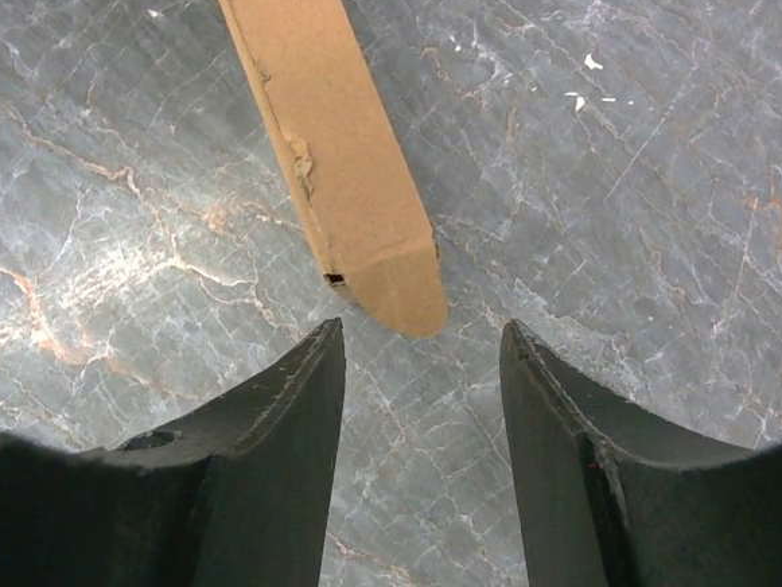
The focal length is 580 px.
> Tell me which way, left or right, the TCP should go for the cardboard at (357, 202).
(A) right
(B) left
B
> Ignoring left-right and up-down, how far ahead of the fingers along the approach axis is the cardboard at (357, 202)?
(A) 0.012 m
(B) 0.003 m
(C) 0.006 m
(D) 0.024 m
D
